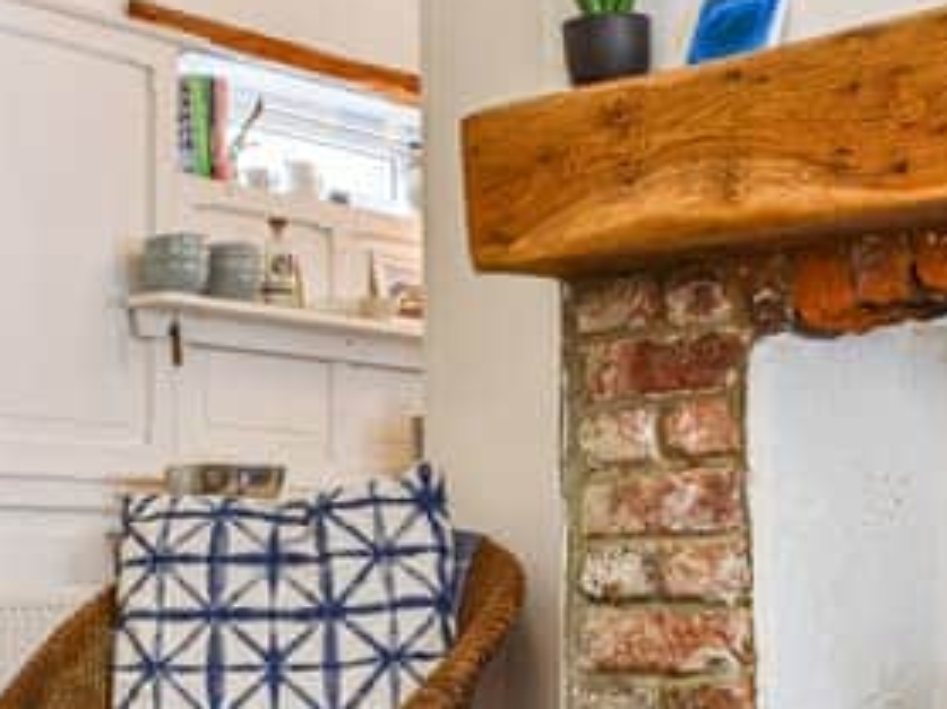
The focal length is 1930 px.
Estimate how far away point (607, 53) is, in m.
2.246
